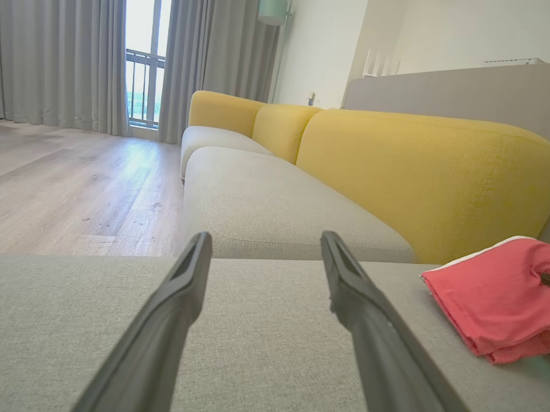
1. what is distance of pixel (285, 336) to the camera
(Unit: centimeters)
26 cm
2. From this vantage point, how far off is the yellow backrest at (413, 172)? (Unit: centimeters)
83 cm
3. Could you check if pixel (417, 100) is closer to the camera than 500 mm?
no
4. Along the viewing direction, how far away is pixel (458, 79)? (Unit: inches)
43 in
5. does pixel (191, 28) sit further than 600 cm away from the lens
no
